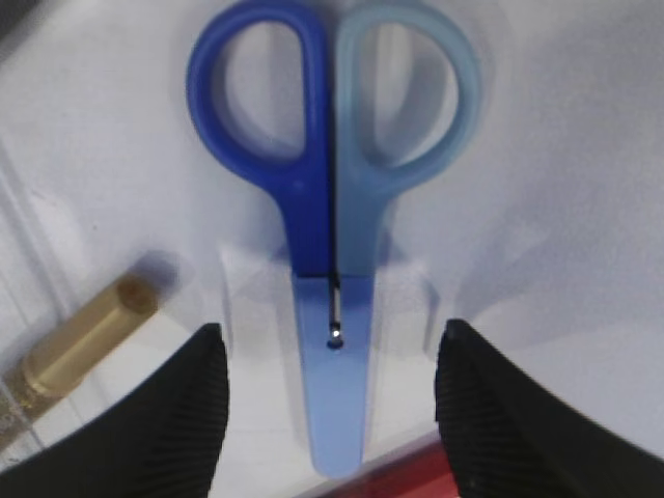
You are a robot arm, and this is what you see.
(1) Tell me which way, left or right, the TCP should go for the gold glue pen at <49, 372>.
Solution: left
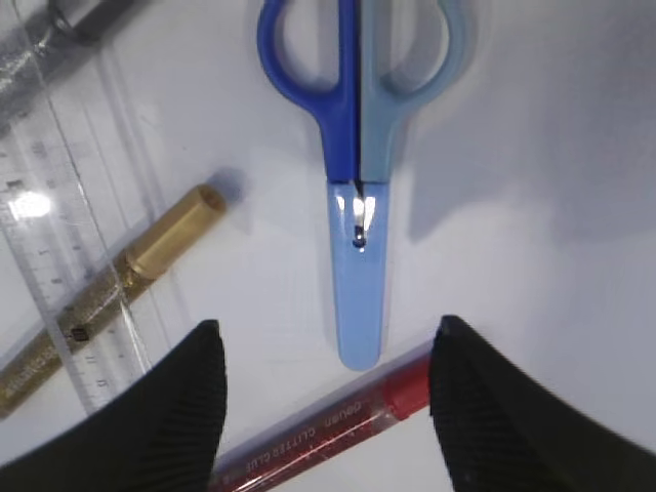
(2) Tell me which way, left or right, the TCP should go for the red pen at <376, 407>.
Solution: right
